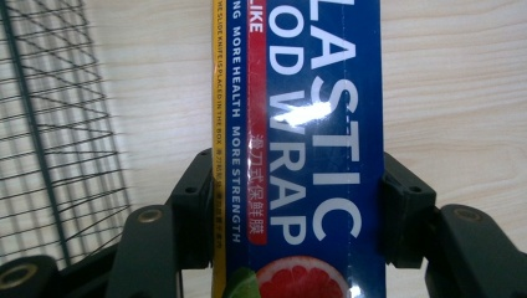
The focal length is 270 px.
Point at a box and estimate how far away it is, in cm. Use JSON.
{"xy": [298, 164], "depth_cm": 7.6}
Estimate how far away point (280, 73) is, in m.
0.078
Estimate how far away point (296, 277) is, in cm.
7.3
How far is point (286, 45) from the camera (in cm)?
7.9
